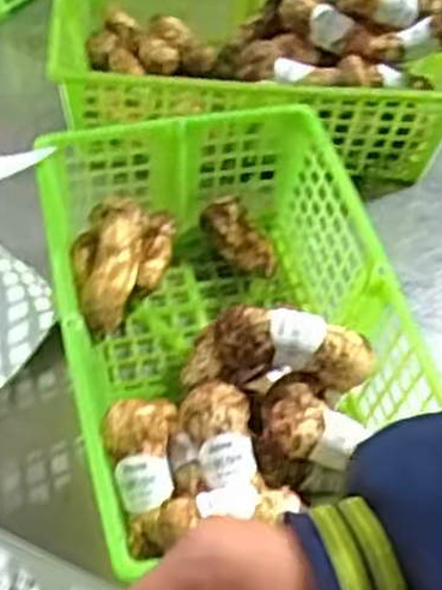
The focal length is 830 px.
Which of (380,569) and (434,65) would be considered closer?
(380,569)

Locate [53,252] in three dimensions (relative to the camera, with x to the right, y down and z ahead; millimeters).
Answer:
(-110, -26, 545)

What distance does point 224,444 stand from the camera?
0.480 meters

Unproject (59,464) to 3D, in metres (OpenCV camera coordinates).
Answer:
(-0.113, 0.119, 0.562)

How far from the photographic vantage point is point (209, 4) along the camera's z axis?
76.3 cm

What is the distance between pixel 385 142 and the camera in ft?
2.328

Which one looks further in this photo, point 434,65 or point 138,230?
point 434,65

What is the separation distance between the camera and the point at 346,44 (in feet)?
2.412

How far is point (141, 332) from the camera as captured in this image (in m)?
0.625

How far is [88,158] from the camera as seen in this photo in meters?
0.631

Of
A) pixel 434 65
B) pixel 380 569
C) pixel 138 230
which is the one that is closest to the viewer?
pixel 380 569

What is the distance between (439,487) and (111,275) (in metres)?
0.334

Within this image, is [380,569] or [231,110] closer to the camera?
[380,569]

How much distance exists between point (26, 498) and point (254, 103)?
333 mm

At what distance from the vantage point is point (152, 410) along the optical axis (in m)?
0.488

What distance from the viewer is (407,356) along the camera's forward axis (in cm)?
52.9

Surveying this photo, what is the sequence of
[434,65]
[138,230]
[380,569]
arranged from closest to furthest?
[380,569] → [138,230] → [434,65]

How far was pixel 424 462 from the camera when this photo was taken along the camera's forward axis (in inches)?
12.38

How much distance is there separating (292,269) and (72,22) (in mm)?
261

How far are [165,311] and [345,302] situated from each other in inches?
5.34

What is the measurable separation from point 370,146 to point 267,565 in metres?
0.471

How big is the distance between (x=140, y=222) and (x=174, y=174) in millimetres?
53

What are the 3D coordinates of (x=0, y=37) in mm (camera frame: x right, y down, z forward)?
(-211, -240, 818)
